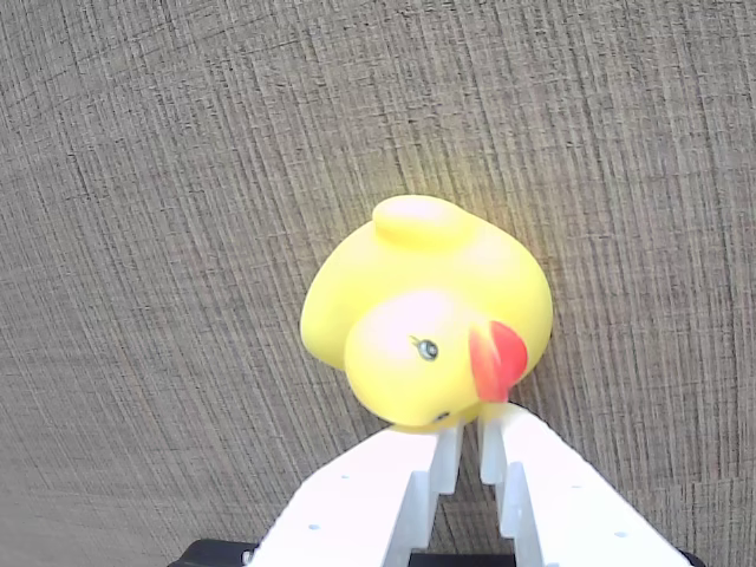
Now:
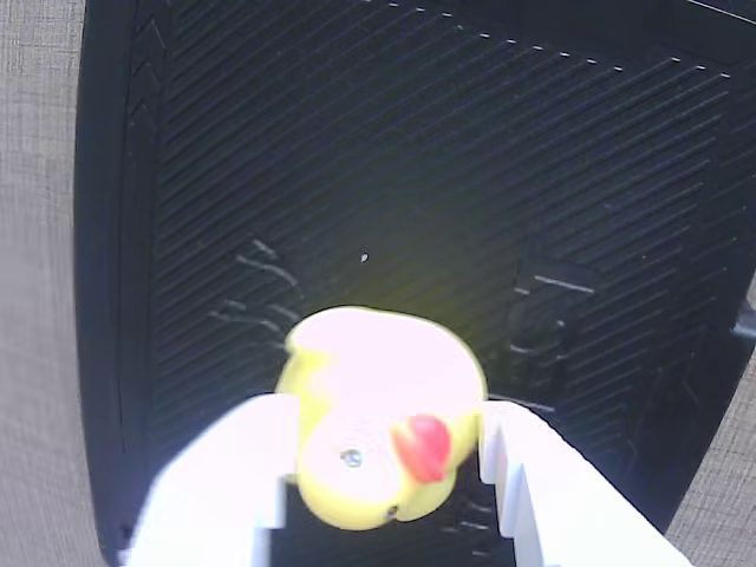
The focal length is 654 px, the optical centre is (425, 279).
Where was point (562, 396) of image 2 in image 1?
out of view
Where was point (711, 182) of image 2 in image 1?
out of view
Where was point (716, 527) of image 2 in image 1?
out of view
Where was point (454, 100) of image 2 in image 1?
out of view
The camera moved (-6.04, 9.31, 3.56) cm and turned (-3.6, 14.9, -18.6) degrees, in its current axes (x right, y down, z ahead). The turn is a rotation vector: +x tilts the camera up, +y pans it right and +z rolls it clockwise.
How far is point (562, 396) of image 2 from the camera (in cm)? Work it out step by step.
Same point in image 1: out of view, so can't triangulate
Depth by eye ≈ 13.1 cm
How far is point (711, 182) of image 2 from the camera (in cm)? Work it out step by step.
Same point in image 1: out of view, so can't triangulate
Depth by eye ≈ 10.7 cm
